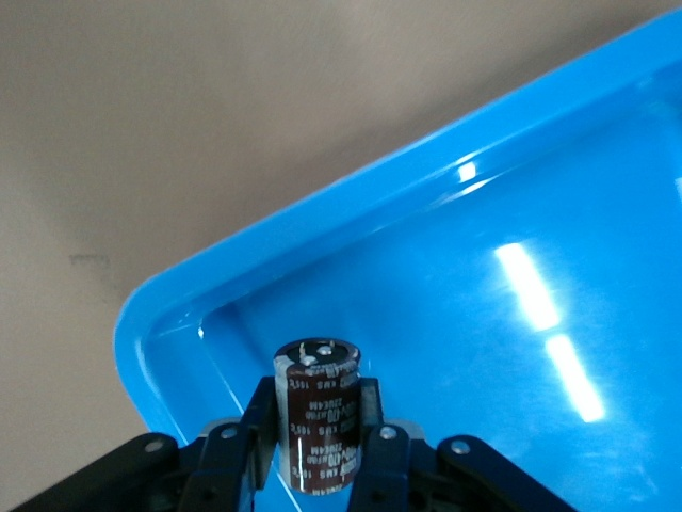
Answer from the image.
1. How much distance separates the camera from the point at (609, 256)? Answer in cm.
Looks like 15.9 cm.
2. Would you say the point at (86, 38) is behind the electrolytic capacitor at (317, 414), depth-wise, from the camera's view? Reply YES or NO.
YES
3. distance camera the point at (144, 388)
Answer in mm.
About 165 mm from the camera.
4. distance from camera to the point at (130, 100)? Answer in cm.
I'd say 17.5 cm.
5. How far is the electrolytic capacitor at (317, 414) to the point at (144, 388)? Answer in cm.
About 7.7 cm.
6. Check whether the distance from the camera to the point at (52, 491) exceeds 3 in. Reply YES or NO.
YES
